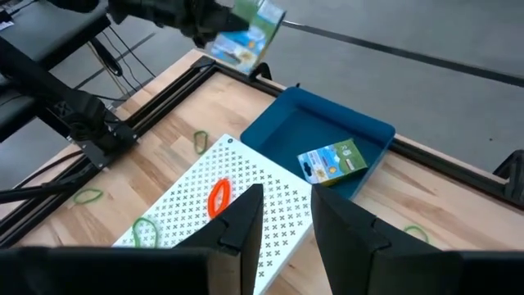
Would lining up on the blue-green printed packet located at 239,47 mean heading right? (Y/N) N.
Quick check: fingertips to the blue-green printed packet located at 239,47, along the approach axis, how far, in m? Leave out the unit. 0.365
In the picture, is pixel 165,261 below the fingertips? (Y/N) Y.
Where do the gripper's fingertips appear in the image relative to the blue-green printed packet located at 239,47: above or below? Below.
